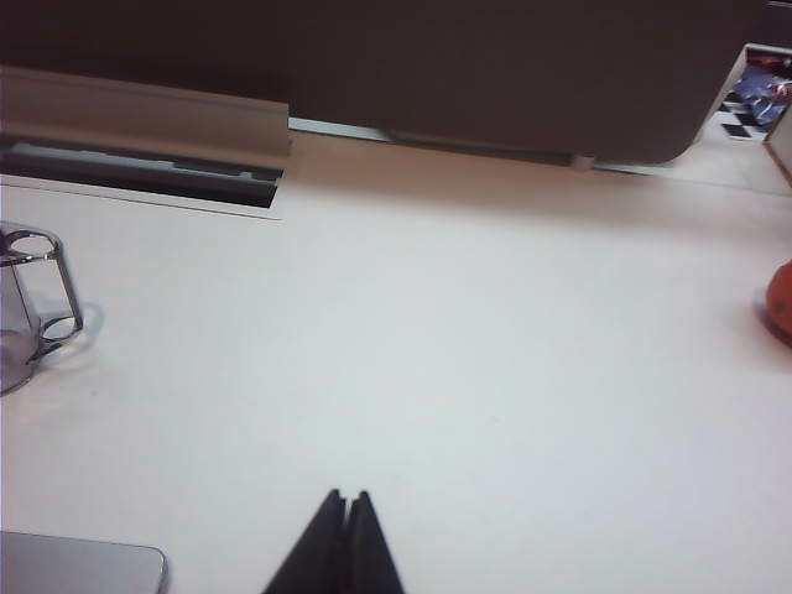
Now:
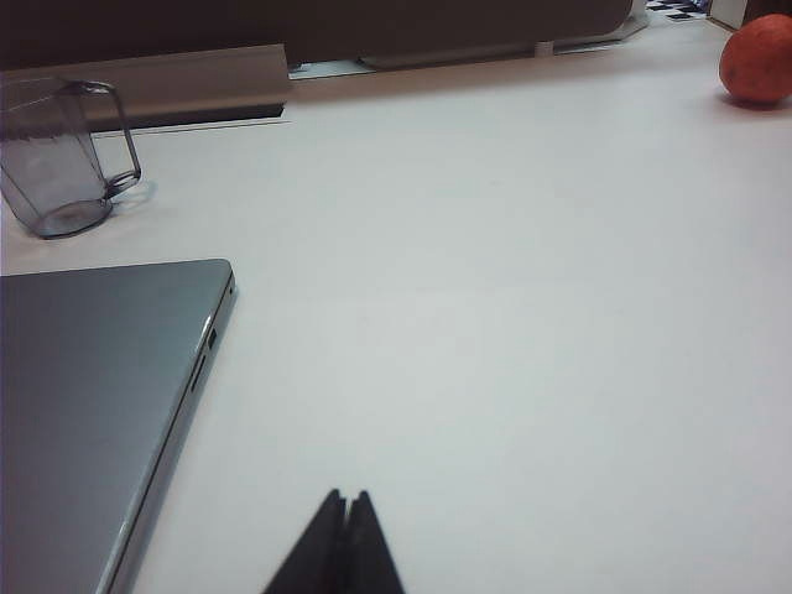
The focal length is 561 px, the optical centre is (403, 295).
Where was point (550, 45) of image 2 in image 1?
[590, 160]
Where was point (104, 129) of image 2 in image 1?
[58, 169]
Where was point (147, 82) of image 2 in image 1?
[120, 110]
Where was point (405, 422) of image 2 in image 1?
out of view
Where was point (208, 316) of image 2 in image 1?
out of view
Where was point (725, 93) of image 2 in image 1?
[767, 304]
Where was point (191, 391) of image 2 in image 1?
out of view
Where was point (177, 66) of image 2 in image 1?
[158, 101]
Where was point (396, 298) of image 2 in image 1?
out of view
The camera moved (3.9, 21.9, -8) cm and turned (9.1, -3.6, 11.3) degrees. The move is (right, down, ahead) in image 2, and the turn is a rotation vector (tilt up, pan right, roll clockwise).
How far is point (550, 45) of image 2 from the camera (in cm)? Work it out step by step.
In image 1: (590, 160)
Lens distortion: small
With the camera's turn undone = (590, 160) rotated by (-9.1, 3.6, -11.3) degrees = (602, 212)
Shift in y = 212 - 45 = 167 px
Pixels from centre = 212 - 295 = -83 px
Depth = (focal length × move down - pixels from centre × move ahead) / shift = (561 × 21.9 - (-83) × (-8)) / 167 = (12285.9 - 664) / 167 = 11621.9 / 167 = 69.6 cm
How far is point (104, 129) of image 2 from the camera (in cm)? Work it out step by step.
In image 1: (58, 169)
Lens distortion: small
With the camera's turn undone = (58, 169) rotated by (-9.1, 3.6, -11.3) degrees = (100, 325)
Shift in y = 325 - 129 = 196 px
Pixels from centre = 325 - 295 = 30 px
Depth = (focal length × move down - pixels from centre × move ahead) / shift = (561 × 21.9 - 30 × (-8)) / 196 = (12285.9 - (-240)) / 196 = 12525.9 / 196 = 63.9 cm
